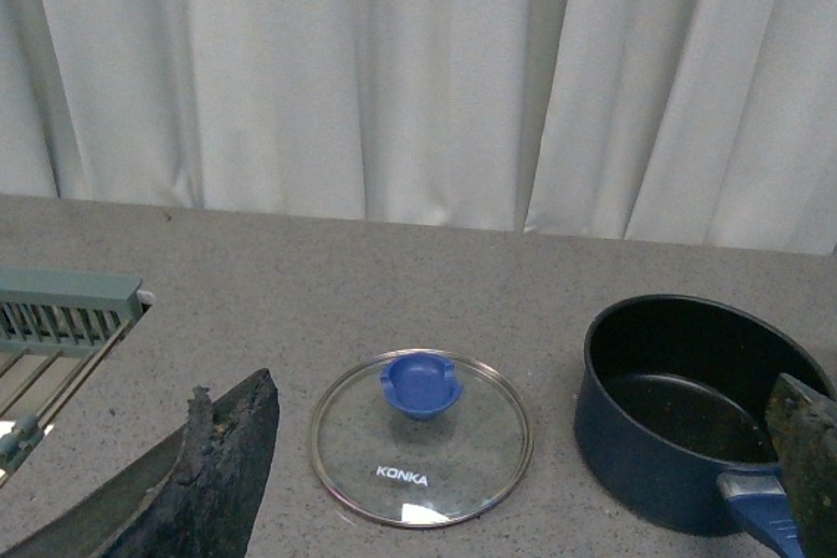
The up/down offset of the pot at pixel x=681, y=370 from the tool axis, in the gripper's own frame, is 9.8 inches down.
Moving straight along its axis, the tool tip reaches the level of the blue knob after 10.2 inches.
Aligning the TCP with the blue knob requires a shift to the left.
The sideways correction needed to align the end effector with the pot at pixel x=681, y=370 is 7.0 inches to the right.
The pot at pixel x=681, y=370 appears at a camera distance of 19.9 inches.
